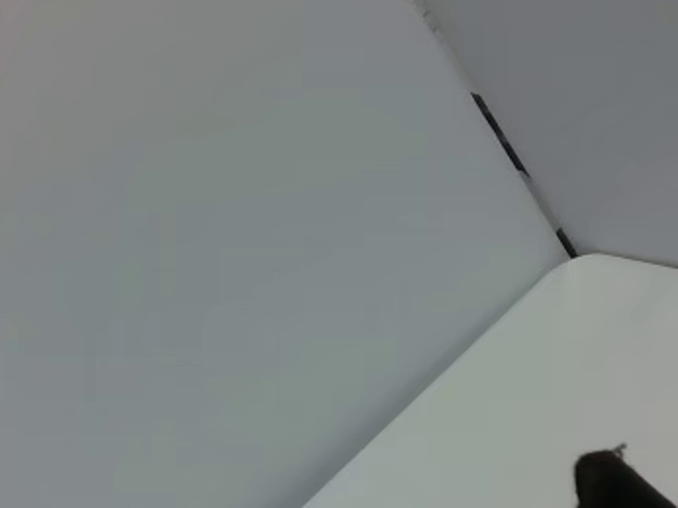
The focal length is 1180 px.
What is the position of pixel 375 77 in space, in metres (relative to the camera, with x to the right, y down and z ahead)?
(0.021, -0.101, 0.684)

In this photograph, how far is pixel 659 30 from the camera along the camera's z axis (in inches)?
21.05

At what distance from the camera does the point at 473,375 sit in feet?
2.244

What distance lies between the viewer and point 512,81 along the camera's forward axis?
0.665 m

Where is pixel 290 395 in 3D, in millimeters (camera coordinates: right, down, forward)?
(-28, 82, 685)

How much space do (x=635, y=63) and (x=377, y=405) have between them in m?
0.258

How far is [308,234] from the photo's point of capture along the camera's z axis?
67.8cm

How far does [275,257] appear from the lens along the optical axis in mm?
670

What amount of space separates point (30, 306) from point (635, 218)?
1.083 feet

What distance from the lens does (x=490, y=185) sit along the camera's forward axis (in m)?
0.726

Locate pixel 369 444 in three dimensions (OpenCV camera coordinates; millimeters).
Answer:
(18, 111, 685)

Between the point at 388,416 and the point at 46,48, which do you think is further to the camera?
the point at 388,416

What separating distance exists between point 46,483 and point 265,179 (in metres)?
0.204

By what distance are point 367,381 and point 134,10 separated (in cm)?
25.2

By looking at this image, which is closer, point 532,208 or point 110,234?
point 110,234

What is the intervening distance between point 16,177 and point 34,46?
0.066m

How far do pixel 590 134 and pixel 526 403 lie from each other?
14.7 centimetres

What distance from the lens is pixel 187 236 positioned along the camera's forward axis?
64.6cm

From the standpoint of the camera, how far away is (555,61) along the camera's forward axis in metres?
0.620

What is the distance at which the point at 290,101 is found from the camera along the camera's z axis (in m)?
0.663

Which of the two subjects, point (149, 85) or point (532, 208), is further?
point (532, 208)
